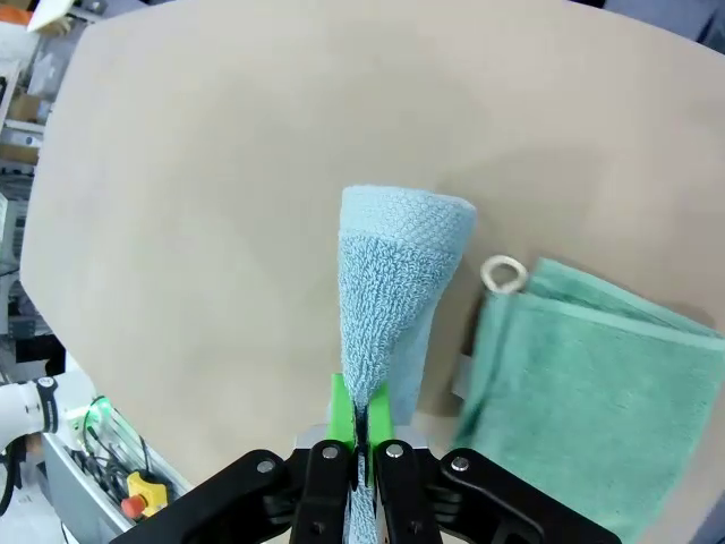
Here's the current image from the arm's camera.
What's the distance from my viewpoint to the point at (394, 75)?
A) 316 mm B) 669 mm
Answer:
A)
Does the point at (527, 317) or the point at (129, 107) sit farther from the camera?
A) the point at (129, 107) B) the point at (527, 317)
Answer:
A)
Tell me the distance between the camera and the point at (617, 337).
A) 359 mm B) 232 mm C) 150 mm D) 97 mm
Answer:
B)
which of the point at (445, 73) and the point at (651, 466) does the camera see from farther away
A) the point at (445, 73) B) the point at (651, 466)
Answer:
A)
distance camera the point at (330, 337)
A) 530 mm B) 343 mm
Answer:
B)
